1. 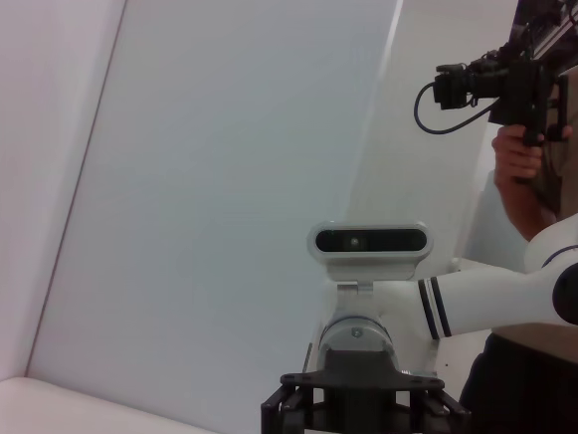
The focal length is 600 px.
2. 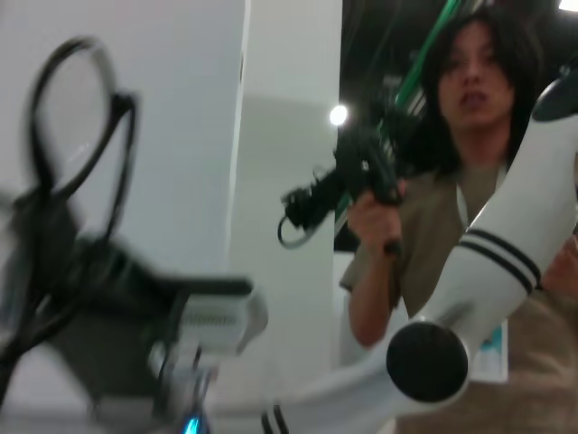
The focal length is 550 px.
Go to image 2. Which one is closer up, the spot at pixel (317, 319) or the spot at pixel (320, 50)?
The spot at pixel (317, 319).
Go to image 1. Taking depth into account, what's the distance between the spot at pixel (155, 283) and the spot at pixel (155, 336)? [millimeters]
79 millimetres.
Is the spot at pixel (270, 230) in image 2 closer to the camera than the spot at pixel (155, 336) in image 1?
No.
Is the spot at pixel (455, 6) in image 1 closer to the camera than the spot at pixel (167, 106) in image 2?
No.
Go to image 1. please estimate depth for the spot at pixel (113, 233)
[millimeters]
902 millimetres.
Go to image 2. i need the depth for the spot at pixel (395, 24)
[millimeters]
3645 millimetres.
